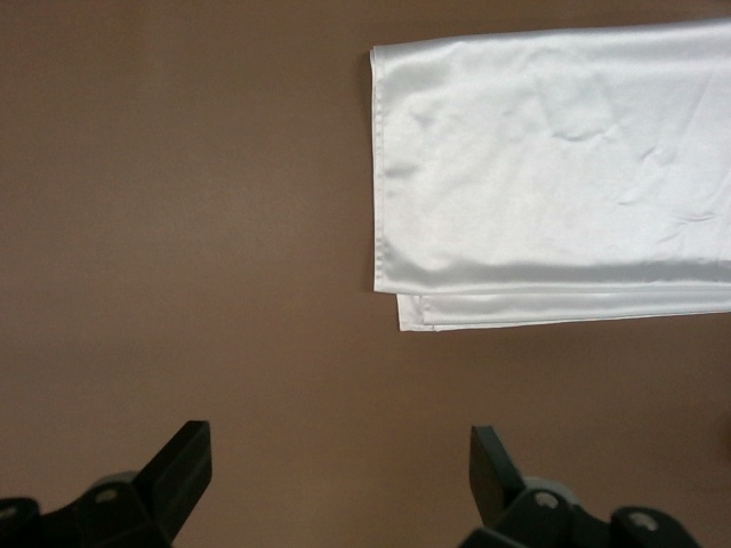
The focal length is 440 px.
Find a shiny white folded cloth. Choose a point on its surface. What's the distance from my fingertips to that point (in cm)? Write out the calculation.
Where the fingertips would meet: at (341, 446), depth ≈ 16.4 cm
Shiny white folded cloth: at (548, 160), depth ≈ 55.5 cm
Forward = object depth - fingertip depth = 55.5 - 16.4 = 39.1 cm
Right of the fingertips ≈ 23.7 cm
Down from the fingertips ≈ -21.1 cm
Distance = √(forward² + right² + down²) = √(39.1² + 23.7² + (-21.1)²) = 50.4 cm
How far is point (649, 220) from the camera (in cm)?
55.6
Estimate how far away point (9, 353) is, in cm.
60.0
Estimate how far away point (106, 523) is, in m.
0.094
